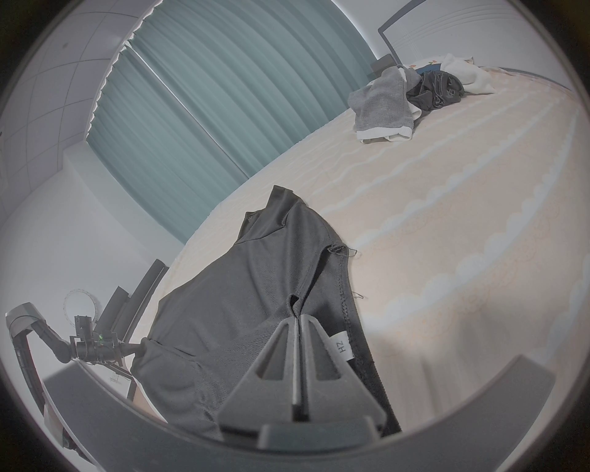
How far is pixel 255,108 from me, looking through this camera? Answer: Close to 119 cm.
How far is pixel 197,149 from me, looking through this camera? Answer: Close to 141 cm.
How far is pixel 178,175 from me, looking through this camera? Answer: Close to 158 cm.
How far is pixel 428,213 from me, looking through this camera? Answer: Close to 12 cm.
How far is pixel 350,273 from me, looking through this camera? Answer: Close to 13 cm.
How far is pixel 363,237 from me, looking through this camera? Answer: Close to 15 cm.
